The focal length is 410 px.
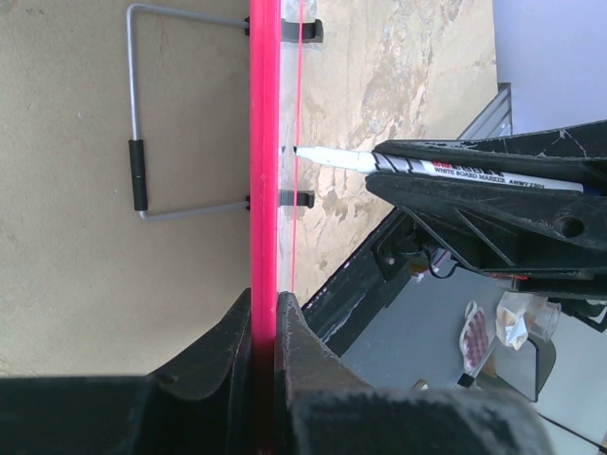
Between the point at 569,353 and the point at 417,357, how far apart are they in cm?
225.9

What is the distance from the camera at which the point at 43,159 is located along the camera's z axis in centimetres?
25.7

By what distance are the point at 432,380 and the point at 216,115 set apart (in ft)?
2.192

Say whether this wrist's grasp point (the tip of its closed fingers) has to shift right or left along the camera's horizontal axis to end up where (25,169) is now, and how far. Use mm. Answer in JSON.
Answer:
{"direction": "left", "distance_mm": 164}

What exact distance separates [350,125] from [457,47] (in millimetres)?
233

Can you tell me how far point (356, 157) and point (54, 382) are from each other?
166 millimetres

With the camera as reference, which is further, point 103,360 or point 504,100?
point 504,100

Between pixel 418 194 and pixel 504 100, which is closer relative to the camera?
pixel 418 194

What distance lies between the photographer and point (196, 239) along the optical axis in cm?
35.1

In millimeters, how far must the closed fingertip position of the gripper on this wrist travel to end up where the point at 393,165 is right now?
83

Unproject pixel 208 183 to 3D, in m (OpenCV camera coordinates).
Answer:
(-0.082, -0.038, 0.345)

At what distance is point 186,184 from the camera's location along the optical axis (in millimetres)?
331

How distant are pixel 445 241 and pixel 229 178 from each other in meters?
0.211

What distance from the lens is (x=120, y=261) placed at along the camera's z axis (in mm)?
309

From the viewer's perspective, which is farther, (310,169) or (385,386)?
(385,386)

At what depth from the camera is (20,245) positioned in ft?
0.851

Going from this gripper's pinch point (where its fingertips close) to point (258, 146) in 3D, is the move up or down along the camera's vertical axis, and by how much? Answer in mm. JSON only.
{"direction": "up", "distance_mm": 43}

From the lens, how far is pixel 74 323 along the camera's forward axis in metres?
0.295

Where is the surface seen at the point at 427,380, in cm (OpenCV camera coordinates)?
(22.9, 28.5, 76.0)

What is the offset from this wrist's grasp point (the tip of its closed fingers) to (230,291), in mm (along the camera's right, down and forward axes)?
(-58, 36, 244)

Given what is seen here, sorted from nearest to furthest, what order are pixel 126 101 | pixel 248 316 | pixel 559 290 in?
pixel 248 316 → pixel 559 290 → pixel 126 101

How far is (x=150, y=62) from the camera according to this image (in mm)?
288

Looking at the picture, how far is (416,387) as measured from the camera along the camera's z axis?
0.732 m

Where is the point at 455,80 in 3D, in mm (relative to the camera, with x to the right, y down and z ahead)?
(213, -207, 579)

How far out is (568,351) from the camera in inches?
95.87

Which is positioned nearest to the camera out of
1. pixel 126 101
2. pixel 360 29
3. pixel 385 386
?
pixel 126 101

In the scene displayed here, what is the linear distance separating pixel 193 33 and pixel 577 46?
0.559m
